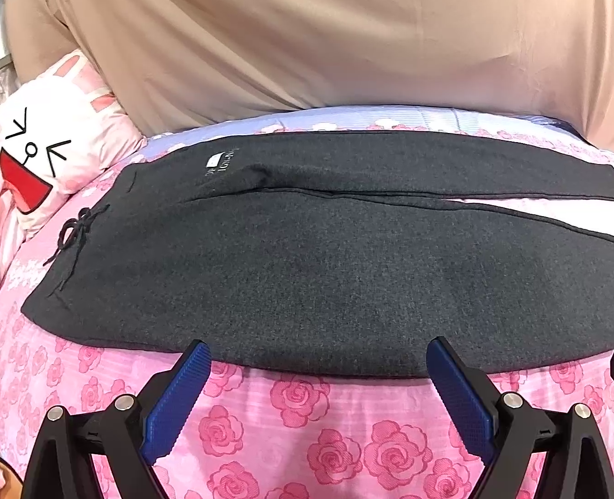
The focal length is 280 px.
distance camera to the spot at pixel (345, 300) - 19.1 cm
distance camera to the spot at pixel (432, 243) - 22.0 cm
distance camera to the spot at pixel (311, 305) - 19.1 cm
distance camera to the spot at pixel (307, 233) - 24.2 cm
distance camera to the spot at pixel (166, 257) - 24.1 cm
